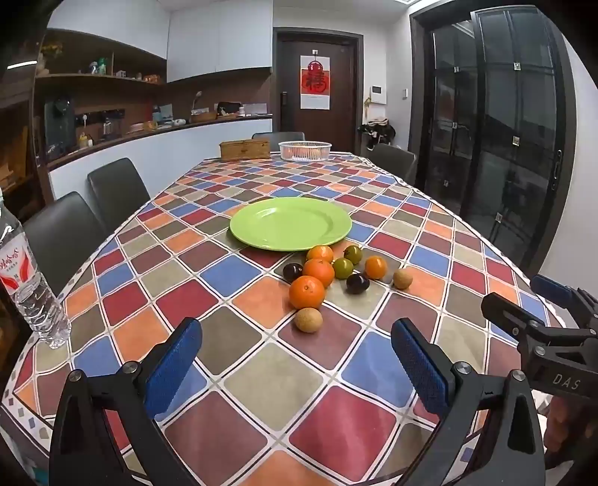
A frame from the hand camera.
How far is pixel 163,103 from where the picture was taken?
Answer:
I'd say 69.4 in.
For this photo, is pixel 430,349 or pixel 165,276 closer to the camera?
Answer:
That would be pixel 430,349.
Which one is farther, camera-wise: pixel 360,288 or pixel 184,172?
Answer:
Pixel 184,172.
